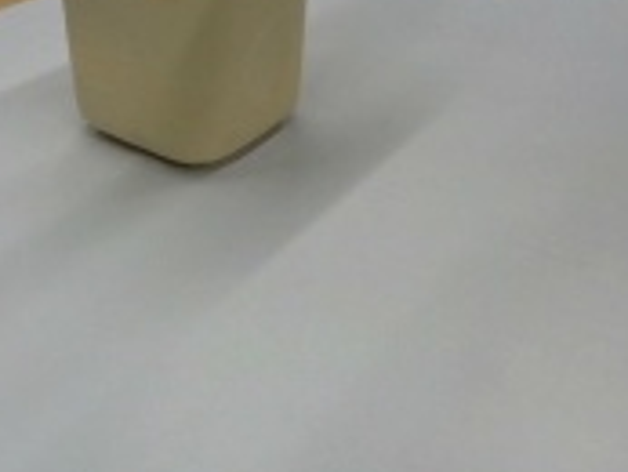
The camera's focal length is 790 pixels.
[request] Give me the range from the camera to the point at x=154, y=9. I need it in cm.
[reply] ~28.8 cm
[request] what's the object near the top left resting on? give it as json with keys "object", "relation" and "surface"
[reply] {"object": "beige object with rounded corners", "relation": "on", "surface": "light grey surface"}
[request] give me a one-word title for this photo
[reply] shadows
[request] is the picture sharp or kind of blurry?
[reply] kind of blurry
